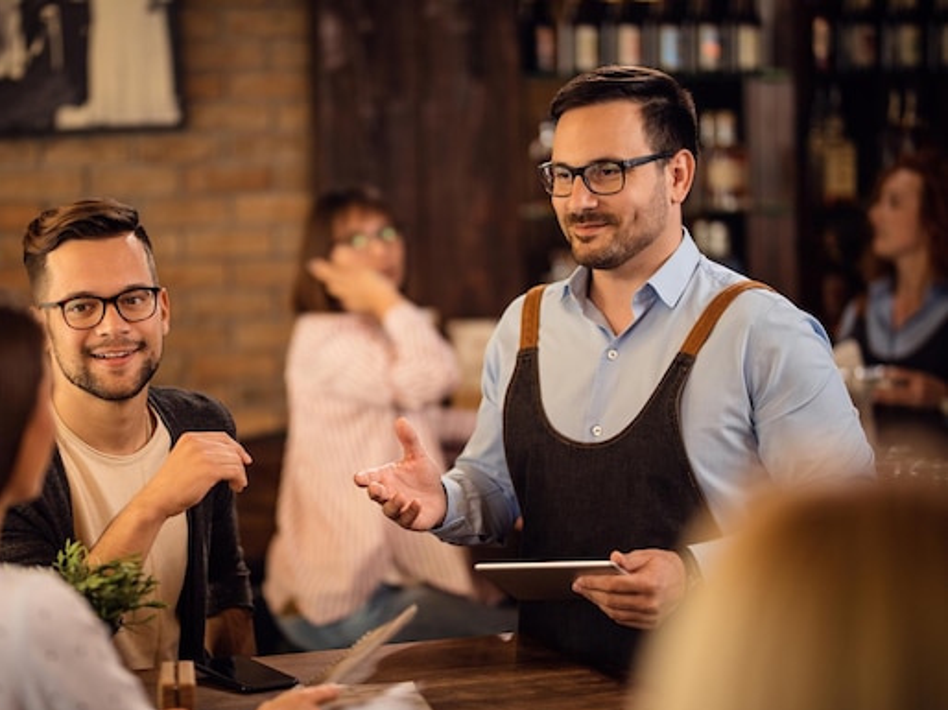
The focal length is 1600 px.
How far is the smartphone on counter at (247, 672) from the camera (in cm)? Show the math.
Edges: (199, 677), (296, 677)
Actual size ≈ 14.1 cm
Apparent size = 296 − 199 = 97 px
Distance from the camera = focal length × actual size / apparent size = 1600 × 14.1 / 97 = 232.6 cm
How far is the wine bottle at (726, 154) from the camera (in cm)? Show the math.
Edges: (721, 109), (728, 212)
Actual size ≈ 39.5 cm
Apparent size = √((728 − 721)² + (212 − 109)²) = 103 px
Distance from the camera = focal length × actual size / apparent size = 1600 × 39.5 / 103 = 613.6 cm
